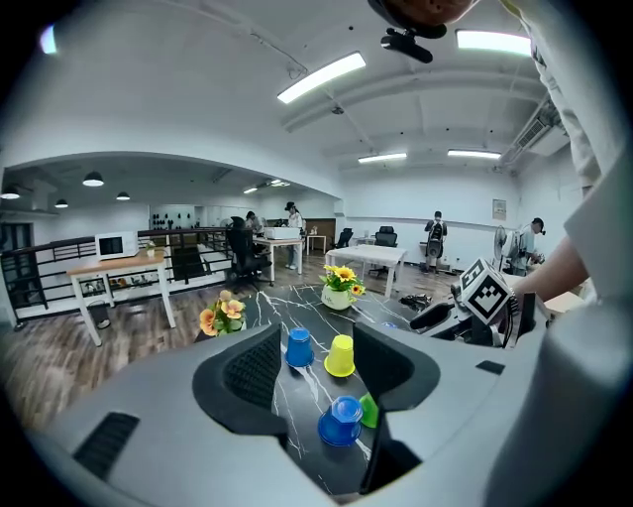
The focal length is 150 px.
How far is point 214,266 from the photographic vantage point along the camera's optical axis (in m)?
2.77

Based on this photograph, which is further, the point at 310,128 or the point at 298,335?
the point at 310,128

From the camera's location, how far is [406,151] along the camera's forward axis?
3334 millimetres

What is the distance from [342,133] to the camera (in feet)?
11.05

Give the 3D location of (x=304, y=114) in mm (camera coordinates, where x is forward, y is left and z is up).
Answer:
(2611, 265, 3091)

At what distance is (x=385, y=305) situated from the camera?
0.63 meters

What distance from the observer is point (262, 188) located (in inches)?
221.01

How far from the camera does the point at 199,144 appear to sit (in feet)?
5.96

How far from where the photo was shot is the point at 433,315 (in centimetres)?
27.0

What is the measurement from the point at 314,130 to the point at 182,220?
479.5cm

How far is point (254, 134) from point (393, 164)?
13.979 feet

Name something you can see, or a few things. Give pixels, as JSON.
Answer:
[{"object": "blue cup", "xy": [343, 422]}]

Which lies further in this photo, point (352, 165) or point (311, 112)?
point (352, 165)

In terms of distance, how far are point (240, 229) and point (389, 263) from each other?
6.543 feet

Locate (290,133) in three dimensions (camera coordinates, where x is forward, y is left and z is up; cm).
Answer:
(328.7, 67.8, 315.9)

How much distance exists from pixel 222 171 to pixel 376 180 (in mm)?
5446

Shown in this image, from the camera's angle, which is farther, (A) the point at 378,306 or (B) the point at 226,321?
(A) the point at 378,306

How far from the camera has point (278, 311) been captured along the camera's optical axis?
55.4cm
